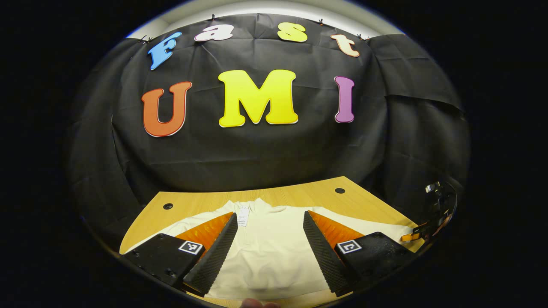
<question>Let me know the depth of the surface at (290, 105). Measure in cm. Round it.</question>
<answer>Looks like 56 cm.</answer>
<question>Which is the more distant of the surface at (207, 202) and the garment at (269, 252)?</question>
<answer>I think the surface at (207, 202).</answer>
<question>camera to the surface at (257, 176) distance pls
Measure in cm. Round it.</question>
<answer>Depth: 64 cm.</answer>
